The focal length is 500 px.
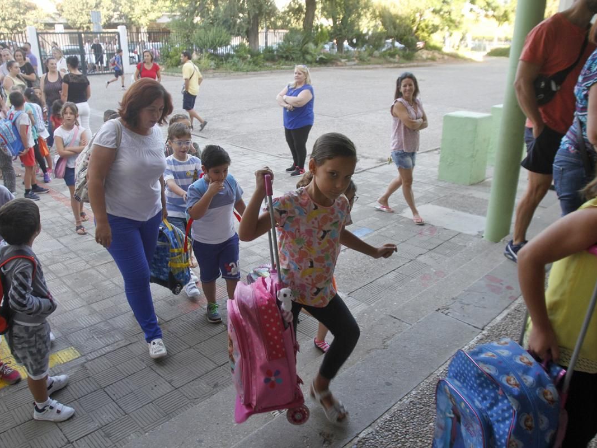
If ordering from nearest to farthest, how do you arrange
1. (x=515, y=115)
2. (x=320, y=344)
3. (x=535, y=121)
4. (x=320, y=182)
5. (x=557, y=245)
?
(x=557, y=245) → (x=320, y=182) → (x=320, y=344) → (x=535, y=121) → (x=515, y=115)

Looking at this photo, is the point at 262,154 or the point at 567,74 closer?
the point at 567,74

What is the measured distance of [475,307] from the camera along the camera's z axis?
4017mm

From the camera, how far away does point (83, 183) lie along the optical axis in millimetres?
3280

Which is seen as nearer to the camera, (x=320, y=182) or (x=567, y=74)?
(x=320, y=182)

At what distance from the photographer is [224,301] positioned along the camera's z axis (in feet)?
14.2

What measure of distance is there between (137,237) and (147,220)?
0.50ft

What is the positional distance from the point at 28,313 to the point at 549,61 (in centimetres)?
414

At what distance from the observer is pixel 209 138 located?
10.8 metres

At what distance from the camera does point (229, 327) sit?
2.34 metres

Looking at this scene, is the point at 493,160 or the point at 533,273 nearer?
the point at 533,273

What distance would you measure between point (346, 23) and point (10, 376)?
34.5 meters

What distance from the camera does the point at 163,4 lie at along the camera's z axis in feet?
149

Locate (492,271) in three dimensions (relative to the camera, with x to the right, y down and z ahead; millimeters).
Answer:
(1789, 437, 4653)

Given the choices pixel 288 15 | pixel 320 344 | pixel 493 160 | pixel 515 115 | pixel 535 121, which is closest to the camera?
pixel 320 344

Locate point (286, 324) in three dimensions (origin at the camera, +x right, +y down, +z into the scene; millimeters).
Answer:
(-54, 460, 2307)

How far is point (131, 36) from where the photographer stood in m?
30.5

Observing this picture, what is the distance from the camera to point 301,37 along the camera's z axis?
1230 inches

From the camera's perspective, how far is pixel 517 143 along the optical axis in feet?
16.7

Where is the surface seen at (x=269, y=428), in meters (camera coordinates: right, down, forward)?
(-0.16, 1.12, 2.75)

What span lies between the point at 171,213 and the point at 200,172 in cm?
43

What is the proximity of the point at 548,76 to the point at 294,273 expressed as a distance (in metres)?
2.98

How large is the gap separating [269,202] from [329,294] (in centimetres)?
65
